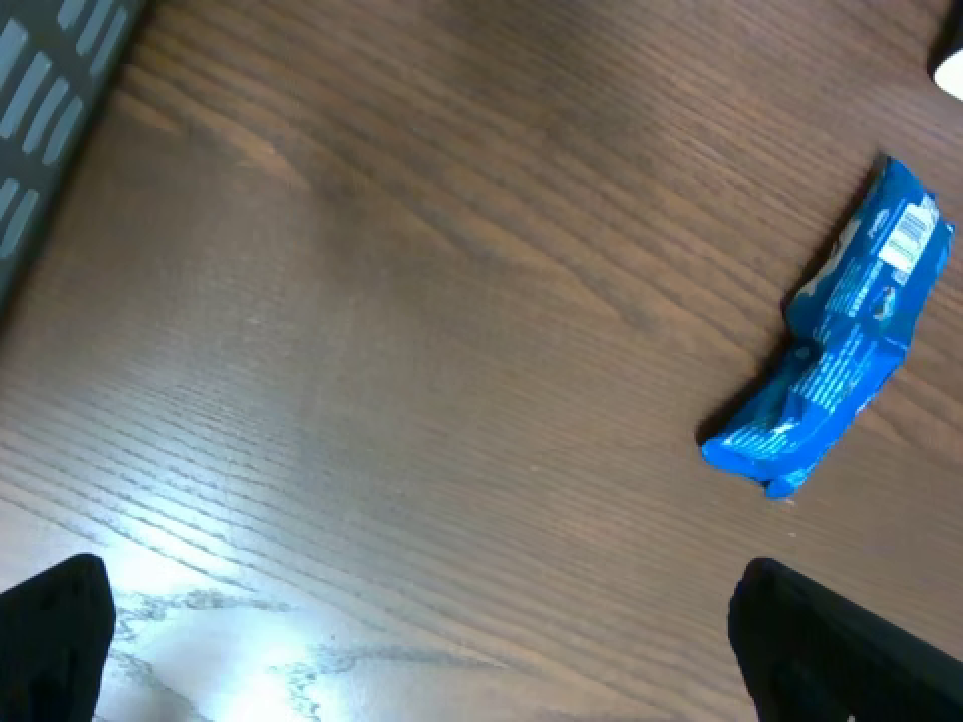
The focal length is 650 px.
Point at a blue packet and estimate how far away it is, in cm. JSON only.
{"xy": [857, 307], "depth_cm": 29.9}
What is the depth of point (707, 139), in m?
0.322
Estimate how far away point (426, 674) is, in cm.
31.4
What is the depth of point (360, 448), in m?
0.301
